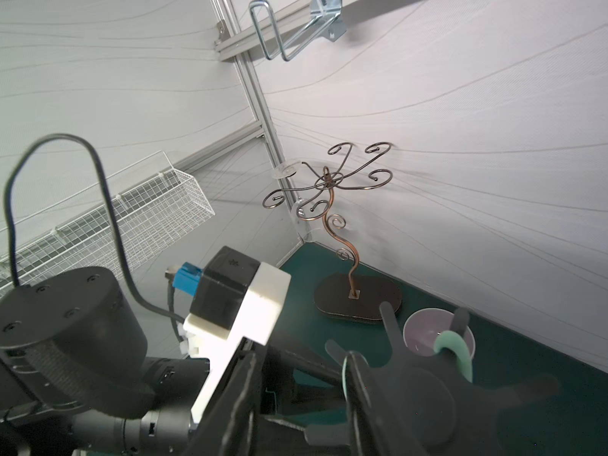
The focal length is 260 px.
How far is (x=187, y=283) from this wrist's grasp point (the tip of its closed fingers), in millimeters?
105

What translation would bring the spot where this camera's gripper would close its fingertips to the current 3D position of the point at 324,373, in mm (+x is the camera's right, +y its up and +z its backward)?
(16, -45, -84)

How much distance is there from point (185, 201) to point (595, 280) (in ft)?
2.434

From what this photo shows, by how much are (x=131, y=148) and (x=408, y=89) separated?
1.809 ft

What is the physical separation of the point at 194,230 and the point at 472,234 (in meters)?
0.621

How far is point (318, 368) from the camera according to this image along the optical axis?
7.10 inches

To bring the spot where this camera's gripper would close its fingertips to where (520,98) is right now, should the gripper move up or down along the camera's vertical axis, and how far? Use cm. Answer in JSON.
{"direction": "up", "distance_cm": 20.4}

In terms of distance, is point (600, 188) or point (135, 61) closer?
point (600, 188)

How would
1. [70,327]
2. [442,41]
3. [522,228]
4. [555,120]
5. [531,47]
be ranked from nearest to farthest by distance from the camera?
[70,327] → [531,47] → [555,120] → [442,41] → [522,228]

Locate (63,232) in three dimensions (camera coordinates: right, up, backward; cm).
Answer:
(-46.1, -0.7, -47.8)

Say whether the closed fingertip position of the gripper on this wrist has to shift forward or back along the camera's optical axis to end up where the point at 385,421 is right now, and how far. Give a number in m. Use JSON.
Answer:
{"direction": "back", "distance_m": 0.030}

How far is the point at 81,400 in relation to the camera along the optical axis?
155 mm

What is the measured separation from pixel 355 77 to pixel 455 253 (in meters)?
0.375

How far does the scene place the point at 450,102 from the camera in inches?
15.12

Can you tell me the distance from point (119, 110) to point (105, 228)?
227 mm

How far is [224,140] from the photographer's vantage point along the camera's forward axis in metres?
0.641

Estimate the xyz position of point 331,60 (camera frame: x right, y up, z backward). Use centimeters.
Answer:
(5.1, 29.0, -47.1)

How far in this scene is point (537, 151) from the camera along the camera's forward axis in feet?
1.153

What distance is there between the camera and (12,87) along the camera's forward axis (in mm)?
414

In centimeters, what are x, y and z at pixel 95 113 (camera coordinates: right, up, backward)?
(-40.7, 21.0, -48.5)

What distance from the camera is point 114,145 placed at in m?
0.514

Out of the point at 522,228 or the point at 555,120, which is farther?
the point at 522,228

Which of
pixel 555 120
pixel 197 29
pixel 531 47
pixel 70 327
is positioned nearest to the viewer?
pixel 70 327

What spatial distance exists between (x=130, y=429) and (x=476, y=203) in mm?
524

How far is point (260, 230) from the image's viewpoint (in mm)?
793

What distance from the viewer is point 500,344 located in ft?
1.653
